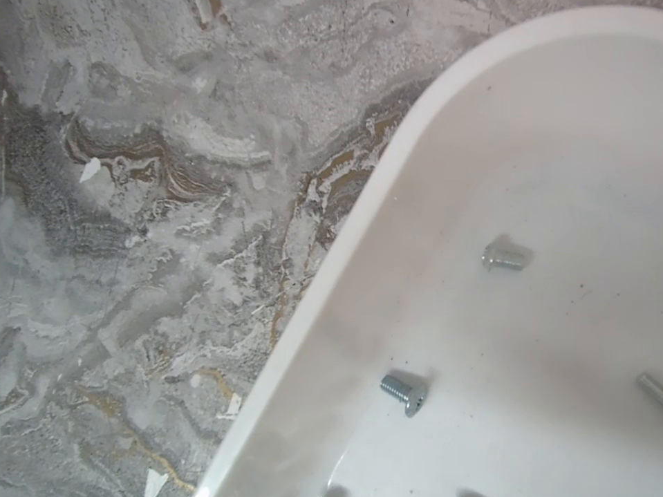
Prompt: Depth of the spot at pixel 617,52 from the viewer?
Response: 98 mm.

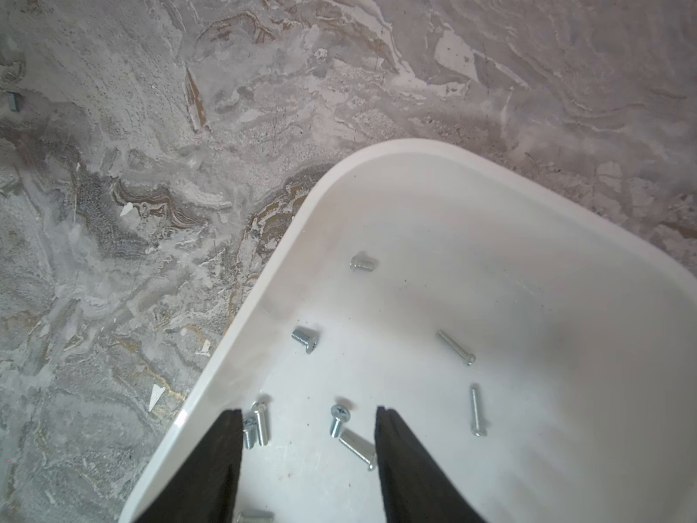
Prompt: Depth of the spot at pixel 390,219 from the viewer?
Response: 190 mm.

